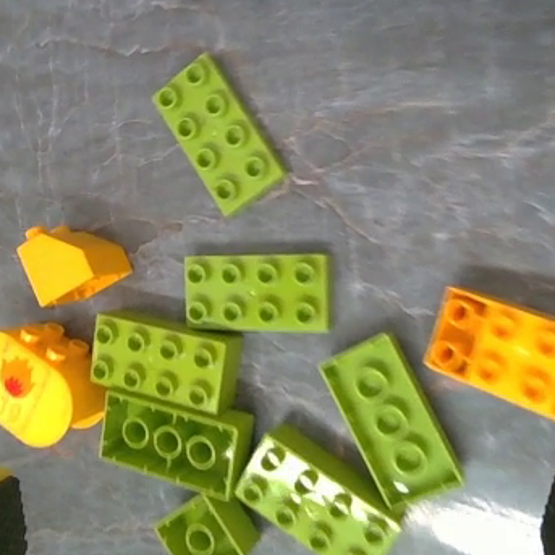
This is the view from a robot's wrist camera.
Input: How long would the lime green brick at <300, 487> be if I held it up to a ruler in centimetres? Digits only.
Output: 6.3
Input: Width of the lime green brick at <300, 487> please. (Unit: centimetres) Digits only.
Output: 3.6
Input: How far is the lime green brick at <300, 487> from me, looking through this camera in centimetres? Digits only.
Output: 25.1
